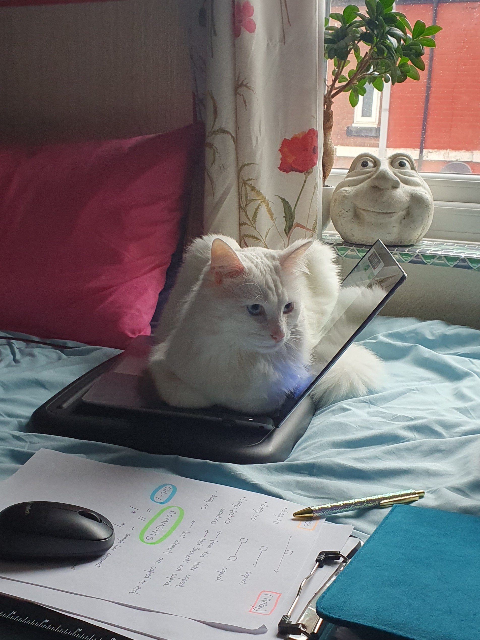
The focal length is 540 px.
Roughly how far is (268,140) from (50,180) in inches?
19.5

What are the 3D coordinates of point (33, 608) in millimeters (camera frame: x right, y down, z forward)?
(-179, 250, 471)

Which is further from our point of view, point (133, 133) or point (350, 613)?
point (133, 133)

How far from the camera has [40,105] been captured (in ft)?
5.08

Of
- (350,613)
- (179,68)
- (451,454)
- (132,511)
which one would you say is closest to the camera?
(350,613)

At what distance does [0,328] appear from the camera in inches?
46.0

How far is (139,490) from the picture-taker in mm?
647

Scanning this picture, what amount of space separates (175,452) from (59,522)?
0.75 ft

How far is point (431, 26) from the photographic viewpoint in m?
1.33

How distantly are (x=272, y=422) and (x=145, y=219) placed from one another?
2.03ft

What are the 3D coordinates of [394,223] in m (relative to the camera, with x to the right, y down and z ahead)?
(0.38, -0.24, 1.35)

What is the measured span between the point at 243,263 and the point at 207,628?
18.3 inches

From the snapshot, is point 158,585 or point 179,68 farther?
point 179,68

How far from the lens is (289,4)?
1.17 m

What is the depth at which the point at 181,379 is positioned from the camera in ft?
2.69

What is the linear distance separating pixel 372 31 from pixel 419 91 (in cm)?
42

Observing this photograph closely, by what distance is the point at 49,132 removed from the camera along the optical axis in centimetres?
156

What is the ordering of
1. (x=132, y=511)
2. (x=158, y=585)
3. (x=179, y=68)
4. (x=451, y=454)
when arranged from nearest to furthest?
(x=158, y=585) < (x=132, y=511) < (x=451, y=454) < (x=179, y=68)

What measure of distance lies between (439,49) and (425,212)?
58 centimetres

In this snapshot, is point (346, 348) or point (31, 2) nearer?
point (346, 348)

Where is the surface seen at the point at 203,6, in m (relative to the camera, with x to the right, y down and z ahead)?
(-0.09, -0.77, 1.34)

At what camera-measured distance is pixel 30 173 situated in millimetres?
1209

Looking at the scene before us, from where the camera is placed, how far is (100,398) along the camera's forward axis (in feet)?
2.70
